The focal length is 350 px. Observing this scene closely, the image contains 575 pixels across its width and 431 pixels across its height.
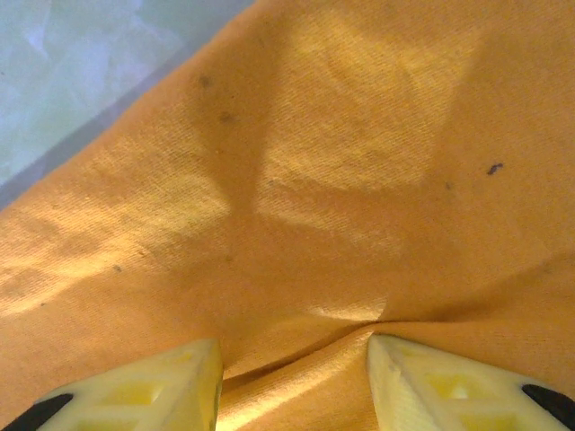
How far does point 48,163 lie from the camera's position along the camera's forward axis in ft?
0.33

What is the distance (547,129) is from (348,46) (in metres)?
0.05

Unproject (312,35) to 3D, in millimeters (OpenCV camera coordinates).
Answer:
(5, -38, 74)

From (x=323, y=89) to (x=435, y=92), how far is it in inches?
0.96

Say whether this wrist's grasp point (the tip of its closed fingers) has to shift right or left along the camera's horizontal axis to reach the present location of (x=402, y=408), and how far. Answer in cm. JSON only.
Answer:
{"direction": "right", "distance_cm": 2.0}

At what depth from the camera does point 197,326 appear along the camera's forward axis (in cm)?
9.8

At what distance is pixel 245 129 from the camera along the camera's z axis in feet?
0.27

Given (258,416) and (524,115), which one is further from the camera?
(258,416)

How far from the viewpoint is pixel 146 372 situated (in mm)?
72

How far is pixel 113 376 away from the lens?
0.231 feet

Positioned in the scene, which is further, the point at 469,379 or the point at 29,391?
the point at 29,391

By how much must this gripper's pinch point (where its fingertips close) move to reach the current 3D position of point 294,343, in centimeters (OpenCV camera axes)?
(-0.1, -0.2, 0.2)

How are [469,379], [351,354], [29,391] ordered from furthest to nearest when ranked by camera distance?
[29,391] → [351,354] → [469,379]

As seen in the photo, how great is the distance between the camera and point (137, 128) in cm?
8.4

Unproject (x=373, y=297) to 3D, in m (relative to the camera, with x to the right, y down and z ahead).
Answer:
(0.021, 0.021, 0.088)

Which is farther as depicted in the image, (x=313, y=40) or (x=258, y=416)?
(x=258, y=416)

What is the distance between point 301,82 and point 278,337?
0.214 feet

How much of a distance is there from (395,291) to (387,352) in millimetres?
15

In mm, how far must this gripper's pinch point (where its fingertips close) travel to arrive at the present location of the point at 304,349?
3

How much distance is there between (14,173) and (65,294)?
0.129 feet

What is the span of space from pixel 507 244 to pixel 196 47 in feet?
0.29

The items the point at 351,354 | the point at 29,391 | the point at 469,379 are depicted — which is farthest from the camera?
the point at 29,391

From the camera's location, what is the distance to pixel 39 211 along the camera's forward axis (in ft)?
0.30

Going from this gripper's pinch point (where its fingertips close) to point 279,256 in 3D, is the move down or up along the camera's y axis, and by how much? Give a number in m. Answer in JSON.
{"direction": "up", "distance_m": 0.026}

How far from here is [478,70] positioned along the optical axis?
74 millimetres

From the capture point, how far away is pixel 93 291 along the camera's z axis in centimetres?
10.1

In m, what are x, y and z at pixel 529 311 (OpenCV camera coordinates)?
(0.058, 0.023, 0.084)
